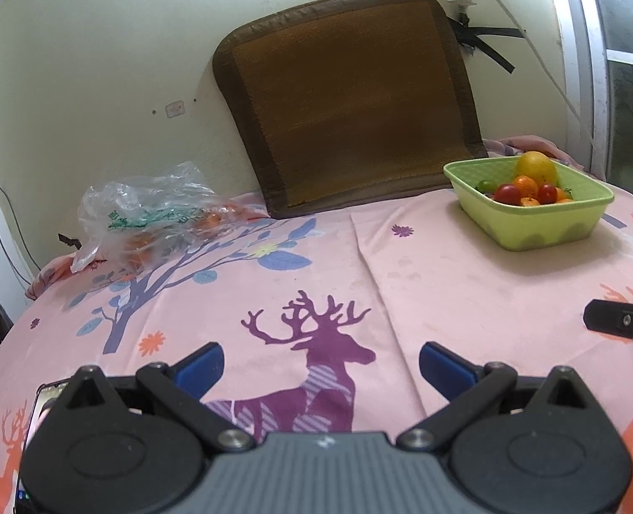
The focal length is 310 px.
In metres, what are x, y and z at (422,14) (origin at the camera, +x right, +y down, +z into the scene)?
(0.161, -0.384, 0.357)

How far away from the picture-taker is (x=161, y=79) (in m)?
0.41

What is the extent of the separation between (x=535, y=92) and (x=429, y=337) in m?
0.56

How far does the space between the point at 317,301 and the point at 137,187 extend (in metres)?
0.33

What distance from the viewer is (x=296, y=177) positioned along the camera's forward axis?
0.49 m

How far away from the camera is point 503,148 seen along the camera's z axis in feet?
1.48

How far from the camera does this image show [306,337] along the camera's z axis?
0.23m

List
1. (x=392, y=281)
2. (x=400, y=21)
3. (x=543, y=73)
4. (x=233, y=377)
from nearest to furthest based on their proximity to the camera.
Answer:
(x=233, y=377)
(x=392, y=281)
(x=400, y=21)
(x=543, y=73)

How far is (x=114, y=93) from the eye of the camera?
15.83 inches

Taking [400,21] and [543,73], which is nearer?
[400,21]

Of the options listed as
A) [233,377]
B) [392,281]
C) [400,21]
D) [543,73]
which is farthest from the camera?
[543,73]

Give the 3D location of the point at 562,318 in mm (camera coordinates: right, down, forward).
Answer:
(185, 44, 178)

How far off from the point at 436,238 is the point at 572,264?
0.15 meters

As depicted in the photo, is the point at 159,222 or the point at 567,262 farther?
the point at 159,222

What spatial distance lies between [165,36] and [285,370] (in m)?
0.52

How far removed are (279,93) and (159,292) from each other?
1.081ft

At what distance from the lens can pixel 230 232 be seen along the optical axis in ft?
1.49

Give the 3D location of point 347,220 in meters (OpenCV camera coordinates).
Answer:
(0.039, -0.046, 0.393)

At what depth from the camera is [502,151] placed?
452 mm

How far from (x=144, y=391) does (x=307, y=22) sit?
1.600 ft

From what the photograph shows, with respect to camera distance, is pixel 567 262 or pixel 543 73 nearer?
pixel 567 262

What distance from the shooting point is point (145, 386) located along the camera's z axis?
74 mm

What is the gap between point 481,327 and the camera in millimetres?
198
